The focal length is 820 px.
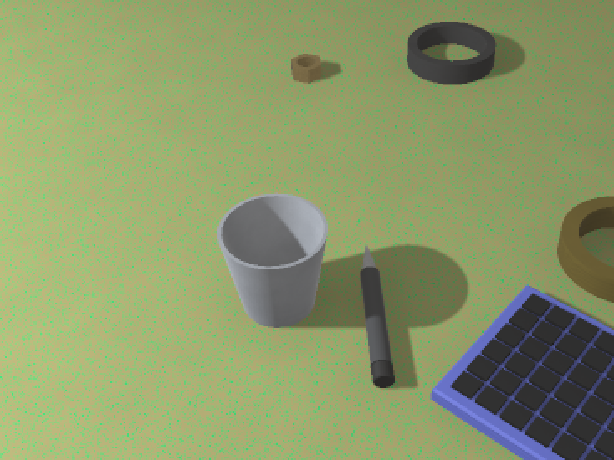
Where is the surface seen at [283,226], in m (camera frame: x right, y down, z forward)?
(-0.019, -0.003, 0.664)

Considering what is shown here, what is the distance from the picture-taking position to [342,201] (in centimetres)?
75.9

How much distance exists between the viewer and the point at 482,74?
89.6cm

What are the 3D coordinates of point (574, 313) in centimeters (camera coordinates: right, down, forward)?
(20.0, 6.2, 63.4)

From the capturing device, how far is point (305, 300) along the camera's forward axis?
2.092 ft

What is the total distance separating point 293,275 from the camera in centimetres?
60.2

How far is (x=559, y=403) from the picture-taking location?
0.57m

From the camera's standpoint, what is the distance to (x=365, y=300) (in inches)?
25.70

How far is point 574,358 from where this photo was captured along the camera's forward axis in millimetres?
603

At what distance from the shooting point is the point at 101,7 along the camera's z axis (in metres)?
1.06

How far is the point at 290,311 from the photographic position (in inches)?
25.11
